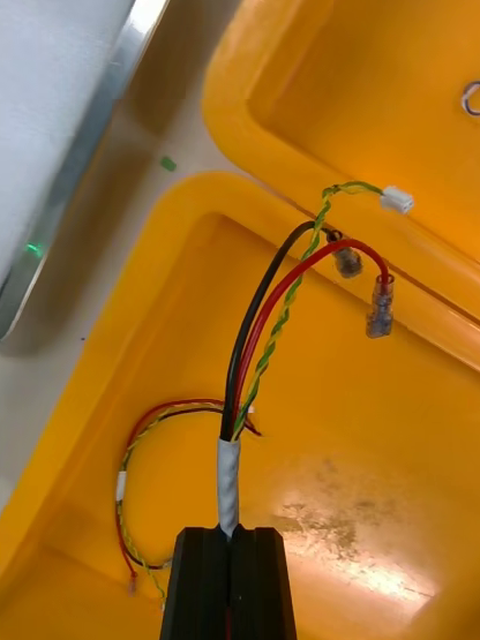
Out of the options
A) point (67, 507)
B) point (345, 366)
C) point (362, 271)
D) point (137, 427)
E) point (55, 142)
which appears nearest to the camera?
point (362, 271)

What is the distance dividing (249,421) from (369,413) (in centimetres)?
6.8

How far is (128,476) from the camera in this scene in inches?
11.20

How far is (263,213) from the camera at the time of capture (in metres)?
0.163

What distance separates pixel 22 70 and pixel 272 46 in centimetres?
13.1

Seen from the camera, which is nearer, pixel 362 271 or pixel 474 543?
pixel 362 271

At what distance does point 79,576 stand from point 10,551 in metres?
0.098

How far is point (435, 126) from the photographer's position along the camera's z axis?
20.7cm

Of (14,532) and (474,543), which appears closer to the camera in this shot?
(14,532)

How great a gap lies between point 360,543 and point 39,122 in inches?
11.86

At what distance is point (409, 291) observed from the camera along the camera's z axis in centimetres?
16.9

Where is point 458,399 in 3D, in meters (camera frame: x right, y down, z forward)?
(0.120, 0.044, 0.251)

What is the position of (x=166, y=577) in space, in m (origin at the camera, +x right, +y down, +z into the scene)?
(-0.050, 0.177, 0.309)

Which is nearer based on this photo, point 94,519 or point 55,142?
point 55,142

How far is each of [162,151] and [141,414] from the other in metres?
0.148

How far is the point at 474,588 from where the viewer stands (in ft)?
0.964

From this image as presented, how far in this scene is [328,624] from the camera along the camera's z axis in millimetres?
314

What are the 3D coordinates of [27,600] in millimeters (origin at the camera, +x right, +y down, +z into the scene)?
(-133, 176, 279)

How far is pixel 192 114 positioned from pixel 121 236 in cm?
7.1

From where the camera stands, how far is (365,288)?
0.170 meters

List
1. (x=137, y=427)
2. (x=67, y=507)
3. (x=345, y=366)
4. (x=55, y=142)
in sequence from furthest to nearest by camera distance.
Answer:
(x=67, y=507) > (x=137, y=427) > (x=345, y=366) > (x=55, y=142)

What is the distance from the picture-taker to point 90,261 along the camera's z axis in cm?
24.5

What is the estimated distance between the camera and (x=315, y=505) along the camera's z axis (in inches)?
11.06
